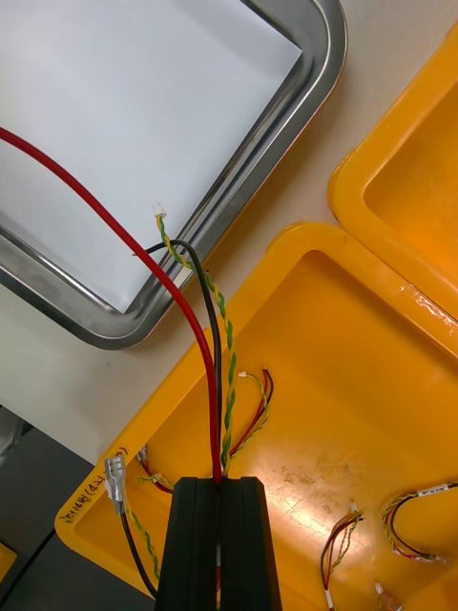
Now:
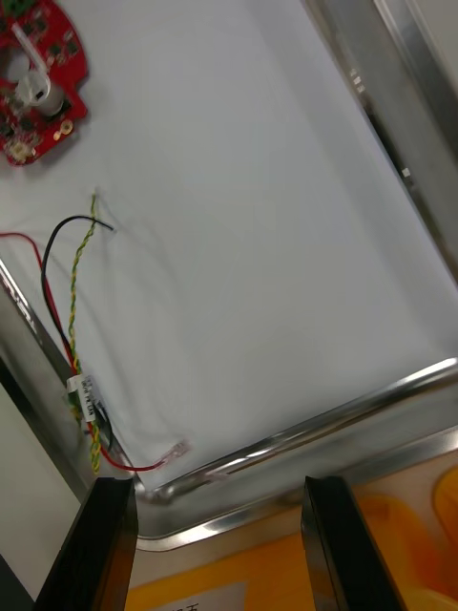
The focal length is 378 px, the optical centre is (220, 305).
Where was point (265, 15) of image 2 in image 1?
out of view
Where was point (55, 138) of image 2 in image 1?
out of view
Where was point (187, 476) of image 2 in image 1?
[146, 286]
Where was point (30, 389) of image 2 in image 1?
out of view
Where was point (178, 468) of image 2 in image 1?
[137, 283]
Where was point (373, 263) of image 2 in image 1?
[194, 32]
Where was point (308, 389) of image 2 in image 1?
[197, 163]
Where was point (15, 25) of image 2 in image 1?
out of view
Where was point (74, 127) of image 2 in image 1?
out of view
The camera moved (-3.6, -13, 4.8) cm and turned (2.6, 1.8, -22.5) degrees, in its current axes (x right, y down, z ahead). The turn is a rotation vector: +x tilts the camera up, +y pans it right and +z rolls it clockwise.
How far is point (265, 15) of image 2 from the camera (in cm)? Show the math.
In image 1: out of view, so can't triangulate
Estimated depth ≈ 17.3 cm
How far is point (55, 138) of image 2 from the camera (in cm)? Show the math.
In image 1: out of view, so can't triangulate
Estimated depth ≈ 19.6 cm
